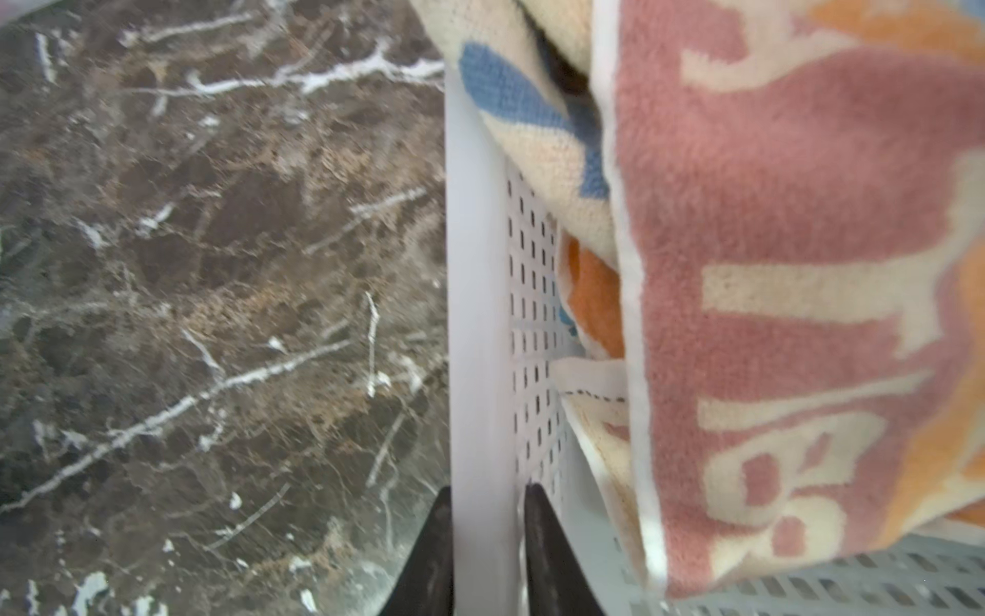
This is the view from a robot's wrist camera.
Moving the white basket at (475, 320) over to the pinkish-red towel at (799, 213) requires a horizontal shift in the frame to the right.
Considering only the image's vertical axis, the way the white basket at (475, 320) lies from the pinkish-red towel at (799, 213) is down.
